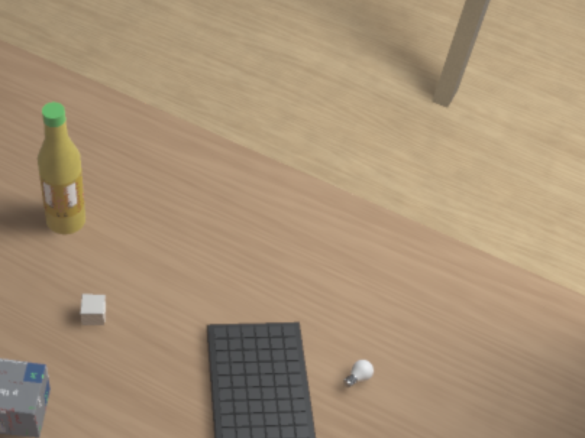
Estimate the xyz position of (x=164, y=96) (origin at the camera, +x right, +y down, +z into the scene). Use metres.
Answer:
(-0.342, -0.329, 2.520)

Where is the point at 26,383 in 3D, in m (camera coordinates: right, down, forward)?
(-0.331, 0.206, 1.148)

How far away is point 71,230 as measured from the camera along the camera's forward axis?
1.380 meters

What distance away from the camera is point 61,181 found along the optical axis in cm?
129.0

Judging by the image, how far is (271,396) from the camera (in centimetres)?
124.1

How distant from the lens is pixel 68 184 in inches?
51.19

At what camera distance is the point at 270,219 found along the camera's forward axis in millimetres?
1449

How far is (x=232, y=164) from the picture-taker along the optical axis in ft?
4.951

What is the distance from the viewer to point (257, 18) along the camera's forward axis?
2756 millimetres

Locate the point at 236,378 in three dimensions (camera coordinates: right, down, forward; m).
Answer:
(-0.074, 0.212, 1.252)

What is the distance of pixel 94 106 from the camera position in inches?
61.17

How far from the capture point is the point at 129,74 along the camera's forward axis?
255.7cm
